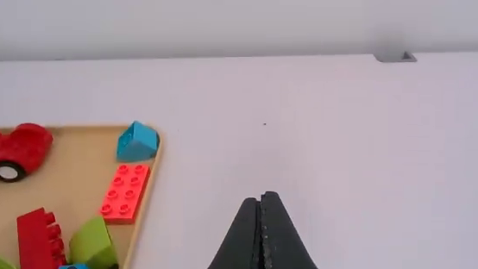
Operator: how far left-right is the tan tray seen at 78,178 relative to the hand
Robot: Left by 18.5 cm.
Operator: Please report the distance between the lens and the tan tray seen at 78,178.
Robot: 34.0 cm.
